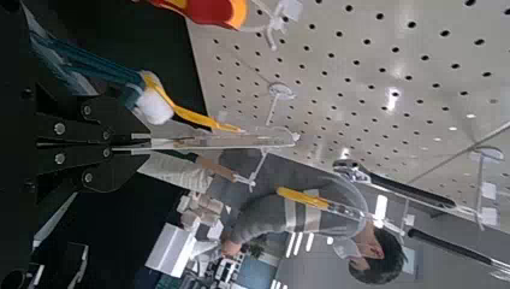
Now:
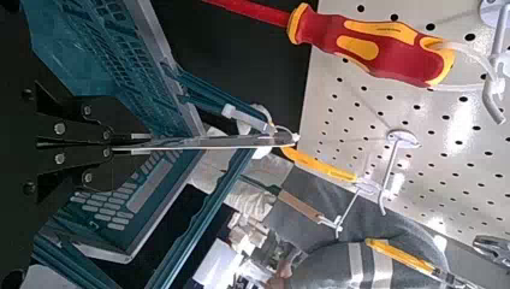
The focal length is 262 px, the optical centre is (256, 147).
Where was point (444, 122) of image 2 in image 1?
[303, 71]
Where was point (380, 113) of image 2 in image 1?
[257, 70]
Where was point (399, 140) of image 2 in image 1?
[278, 92]
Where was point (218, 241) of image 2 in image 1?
[168, 225]
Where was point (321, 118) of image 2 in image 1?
[216, 82]
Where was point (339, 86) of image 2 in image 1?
[218, 47]
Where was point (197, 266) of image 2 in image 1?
[149, 253]
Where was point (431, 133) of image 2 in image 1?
[298, 82]
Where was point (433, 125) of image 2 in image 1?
[297, 75]
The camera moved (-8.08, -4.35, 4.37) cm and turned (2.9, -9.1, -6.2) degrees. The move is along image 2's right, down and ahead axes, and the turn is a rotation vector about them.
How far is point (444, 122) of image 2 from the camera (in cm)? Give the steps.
In image 1: (303, 71)
Lens distortion: small
Corrected for the turn = (303, 71) rotated by (-2.9, 9.1, 6.2) degrees = (354, 90)
Parallax in x = 354 - 444 = -90 px
Pixels from centre = 354 - 256 = 98 px
Depth = (focal length * move right - pixels from centre * move ahead) / parallax = (262 * (-8.08) - 98 * 4.37) / (-90) = (-2116.96 - 428.26) / (-90) = -2545.22 / (-90) = 28.3 cm
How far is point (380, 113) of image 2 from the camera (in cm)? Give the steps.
In image 1: (257, 70)
Lens distortion: small
Corrected for the turn = (257, 70) rotated by (-2.9, 9.1, 6.2) degrees = (306, 86)
Parallax in x = 306 - 380 = -74 px
Pixels from centre = 306 - 256 = 50 px
Depth = (focal length * move right - pixels from centre * move ahead) / parallax = (262 * (-8.08) - 50 * 4.37) / (-74) = (-2116.96 - 218.5) / (-74) = -2335.46 / (-74) = 31.6 cm
